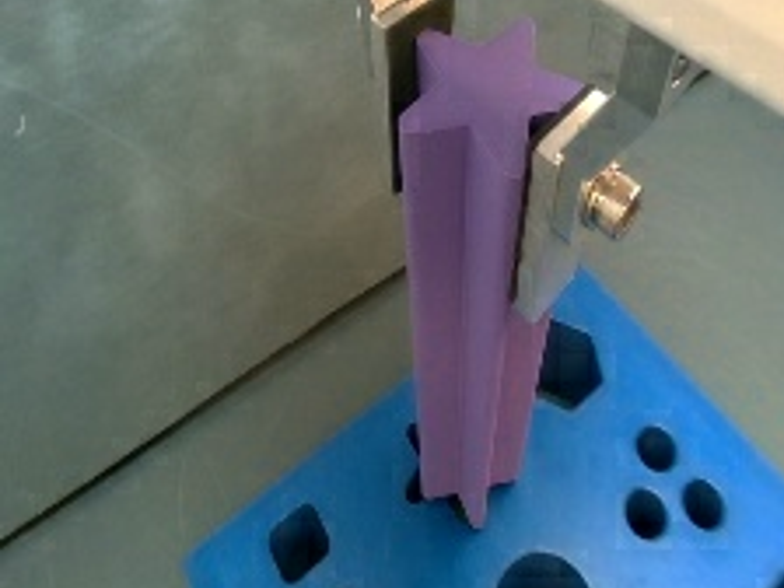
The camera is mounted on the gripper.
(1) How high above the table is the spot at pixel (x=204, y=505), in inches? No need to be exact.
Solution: 0
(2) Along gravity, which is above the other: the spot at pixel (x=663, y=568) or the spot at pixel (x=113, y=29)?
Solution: spot at pixel (x=113, y=29)
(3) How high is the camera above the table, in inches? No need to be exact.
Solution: 11
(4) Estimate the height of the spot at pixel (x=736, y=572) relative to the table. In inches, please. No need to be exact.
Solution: 2
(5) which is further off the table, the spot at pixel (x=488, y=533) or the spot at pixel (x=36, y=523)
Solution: spot at pixel (x=488, y=533)
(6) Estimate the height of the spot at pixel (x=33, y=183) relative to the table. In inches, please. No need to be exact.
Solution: 4
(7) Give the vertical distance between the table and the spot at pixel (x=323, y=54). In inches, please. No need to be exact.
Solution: 4
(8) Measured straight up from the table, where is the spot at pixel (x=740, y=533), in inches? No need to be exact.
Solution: 2
